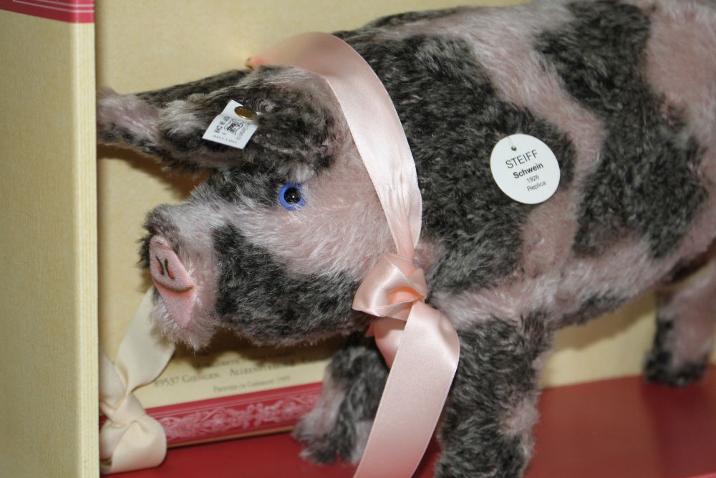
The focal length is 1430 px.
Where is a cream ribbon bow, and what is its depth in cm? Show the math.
Pixel: (121, 401)
Edge pixels: (124, 470), (150, 289)
Size in pixels = sqrt((150 - 124)^2 + (470 - 289)^2) = 183 px
True size ≈ 8.1 cm
Distance from the camera = focal length * true size / size in pixels = 1430 * 8.1 / 183 = 63.3 cm
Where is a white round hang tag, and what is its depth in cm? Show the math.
Pixel: (525, 168)
Edge pixels: (498, 142), (551, 195)
Size in pixels = sqrt((551 - 498)^2 + (195 - 142)^2) = 75 px
True size ≈ 3.0 cm
Distance from the camera = focal length * true size / size in pixels = 1430 * 3.0 / 75 = 57.2 cm
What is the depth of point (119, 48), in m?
0.615
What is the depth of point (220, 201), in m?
0.563
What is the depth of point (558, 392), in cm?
74.1
